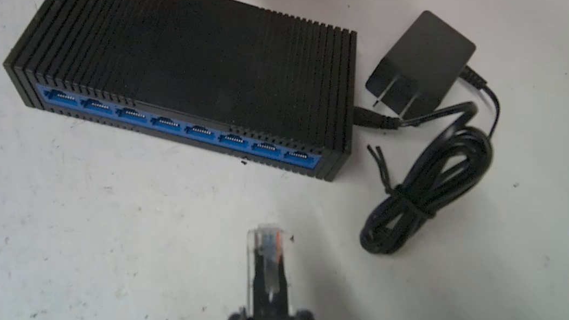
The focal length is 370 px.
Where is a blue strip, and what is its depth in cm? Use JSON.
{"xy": [57, 98], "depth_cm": 15.4}
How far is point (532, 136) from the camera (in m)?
0.210
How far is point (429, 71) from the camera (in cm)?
18.3
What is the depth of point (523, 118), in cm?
21.5
